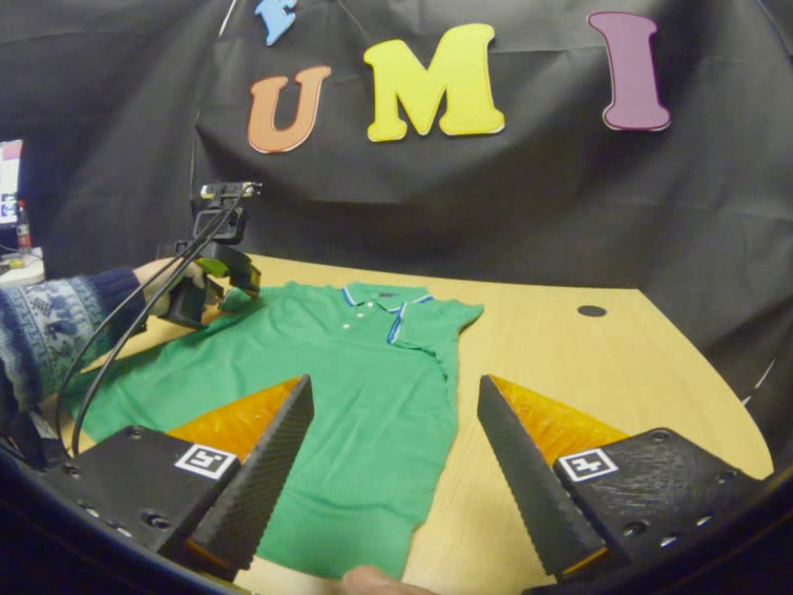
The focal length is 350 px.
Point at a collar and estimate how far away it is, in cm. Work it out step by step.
Location: (390, 296)
Endpoints: (342, 294), (427, 301)
Span in the image = sqrt((427 - 342)**2 + (301 - 294)**2) = 85 px
Physical span ~ 14.9 cm
Distance = focal length * physical span / span in the image = 350 * 14.9 / 85 = 61.4 cm
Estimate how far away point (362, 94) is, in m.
0.795
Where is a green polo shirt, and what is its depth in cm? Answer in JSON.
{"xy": [361, 335], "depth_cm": 46.3}
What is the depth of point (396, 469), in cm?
22.1
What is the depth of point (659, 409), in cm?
22.5
